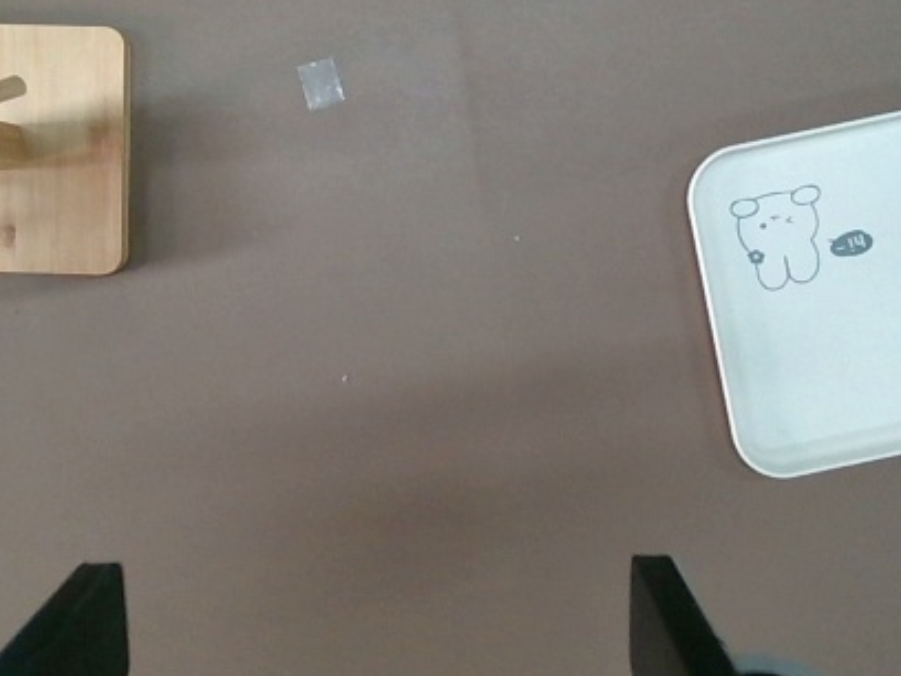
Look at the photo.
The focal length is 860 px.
- offset to the small pale scrap, gripper frame (millimeters): left 65, then up 140, then forward 400
